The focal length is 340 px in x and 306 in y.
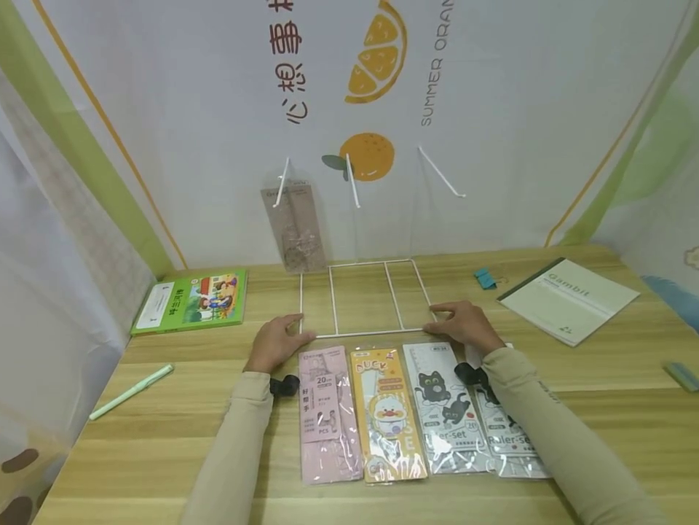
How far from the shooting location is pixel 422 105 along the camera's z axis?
56.4cm

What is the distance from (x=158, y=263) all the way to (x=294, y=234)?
0.34 meters

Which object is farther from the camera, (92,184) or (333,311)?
(333,311)

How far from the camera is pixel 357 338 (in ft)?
2.03

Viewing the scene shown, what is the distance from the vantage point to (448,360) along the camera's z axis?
1.906ft

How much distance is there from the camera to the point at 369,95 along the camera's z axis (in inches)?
20.33

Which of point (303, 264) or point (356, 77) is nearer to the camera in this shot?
point (356, 77)

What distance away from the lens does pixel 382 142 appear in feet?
1.93

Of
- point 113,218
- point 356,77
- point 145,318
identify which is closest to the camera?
point 356,77

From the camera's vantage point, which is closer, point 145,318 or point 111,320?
point 111,320

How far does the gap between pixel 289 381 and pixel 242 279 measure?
29.4 cm

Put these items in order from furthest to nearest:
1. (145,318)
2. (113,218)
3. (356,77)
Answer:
(145,318) > (113,218) > (356,77)

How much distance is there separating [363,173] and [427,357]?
0.38 meters

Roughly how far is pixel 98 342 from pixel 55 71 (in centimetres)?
47.4

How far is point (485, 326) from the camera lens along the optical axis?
53.4cm

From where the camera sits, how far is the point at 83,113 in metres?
0.42

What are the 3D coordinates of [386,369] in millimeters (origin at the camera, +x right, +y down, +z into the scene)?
(59, 195, 567)

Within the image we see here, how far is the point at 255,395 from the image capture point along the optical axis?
18.44 inches

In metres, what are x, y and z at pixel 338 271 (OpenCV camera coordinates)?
(-0.025, 0.023, 0.757)

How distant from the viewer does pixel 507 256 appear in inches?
30.31

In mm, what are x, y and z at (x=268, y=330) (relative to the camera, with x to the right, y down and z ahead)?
(-138, 128, 568)

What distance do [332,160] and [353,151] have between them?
0.04 m

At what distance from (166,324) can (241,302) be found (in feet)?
0.49
